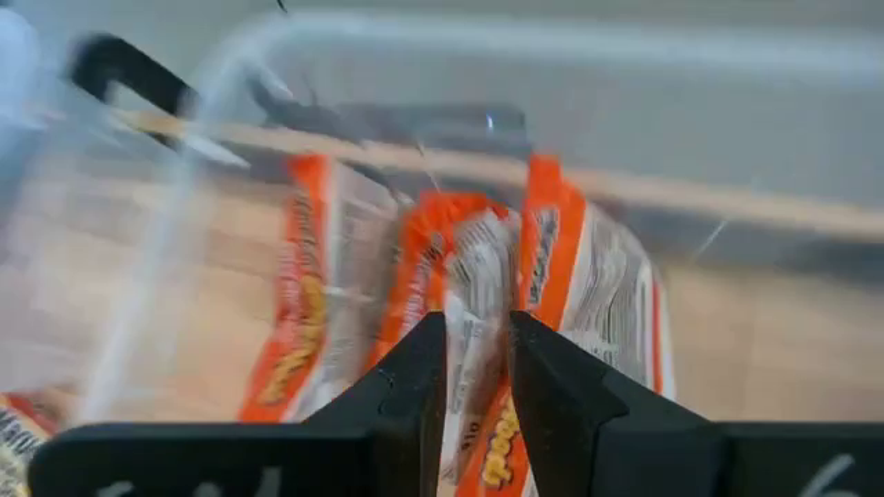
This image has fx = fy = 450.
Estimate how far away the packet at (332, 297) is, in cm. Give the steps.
Real size ≈ 4.1 cm
Endpoints: (277, 287), (374, 306)
Apparent size = √((374 − 277)² + (306 − 287)²) = 99 px
Depth = focal length × real size ÷ apparent size = 450 × 4.1 ÷ 99 = 18.6 cm
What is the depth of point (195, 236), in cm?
31.7
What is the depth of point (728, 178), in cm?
26.2
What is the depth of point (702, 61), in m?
0.29
